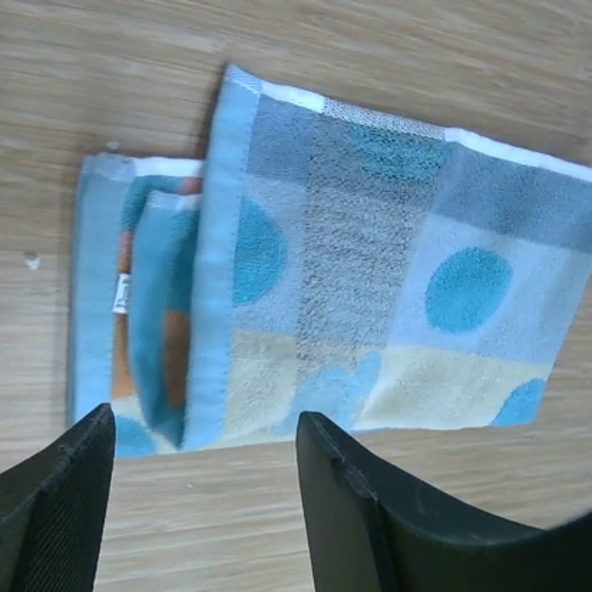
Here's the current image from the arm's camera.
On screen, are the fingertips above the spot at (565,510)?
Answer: Yep
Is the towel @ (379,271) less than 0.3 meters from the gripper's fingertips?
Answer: Yep
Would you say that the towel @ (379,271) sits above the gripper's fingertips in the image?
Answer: Yep
